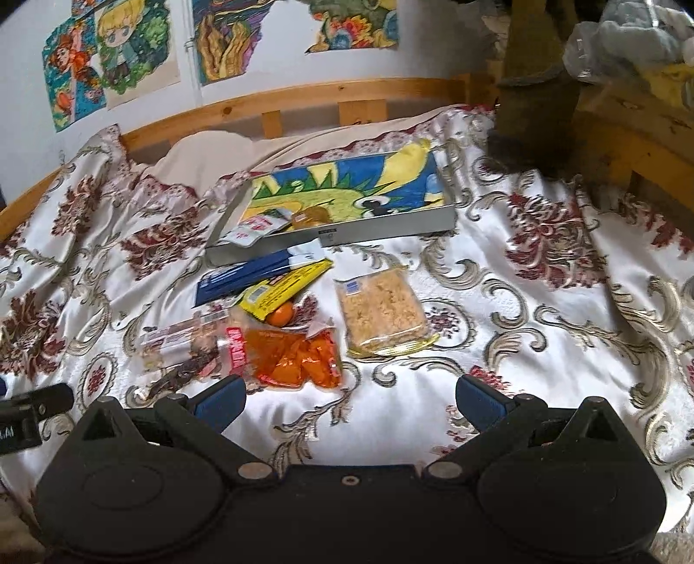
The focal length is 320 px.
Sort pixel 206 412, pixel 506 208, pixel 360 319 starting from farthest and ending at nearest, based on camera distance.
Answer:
1. pixel 506 208
2. pixel 360 319
3. pixel 206 412

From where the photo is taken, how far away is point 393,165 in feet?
1.812

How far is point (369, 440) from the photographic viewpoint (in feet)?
0.716

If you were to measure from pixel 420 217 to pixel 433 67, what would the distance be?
0.578m

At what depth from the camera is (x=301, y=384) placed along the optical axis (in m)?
0.268

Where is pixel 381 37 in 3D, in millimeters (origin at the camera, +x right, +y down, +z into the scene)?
(75, -647, 606)

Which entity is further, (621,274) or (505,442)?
(621,274)

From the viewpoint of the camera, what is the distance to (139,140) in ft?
2.132

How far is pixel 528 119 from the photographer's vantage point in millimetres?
354

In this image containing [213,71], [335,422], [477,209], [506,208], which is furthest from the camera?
[213,71]

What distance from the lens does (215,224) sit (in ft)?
1.688

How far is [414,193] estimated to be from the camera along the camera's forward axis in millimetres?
480

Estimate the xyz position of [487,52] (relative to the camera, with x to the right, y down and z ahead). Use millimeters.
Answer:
(360, -652, 615)

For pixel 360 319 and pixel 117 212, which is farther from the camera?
pixel 117 212

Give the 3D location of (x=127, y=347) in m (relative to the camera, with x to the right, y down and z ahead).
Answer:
(-0.264, 0.056, 0.316)

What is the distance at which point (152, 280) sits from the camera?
0.406 meters

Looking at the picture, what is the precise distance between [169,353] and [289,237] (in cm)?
20.4

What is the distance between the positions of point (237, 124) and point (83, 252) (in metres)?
0.461

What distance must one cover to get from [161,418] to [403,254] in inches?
13.36

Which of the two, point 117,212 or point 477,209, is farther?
point 117,212

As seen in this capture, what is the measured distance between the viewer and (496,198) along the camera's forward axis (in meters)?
0.415

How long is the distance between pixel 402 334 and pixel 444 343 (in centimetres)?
4.0

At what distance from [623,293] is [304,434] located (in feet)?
1.035
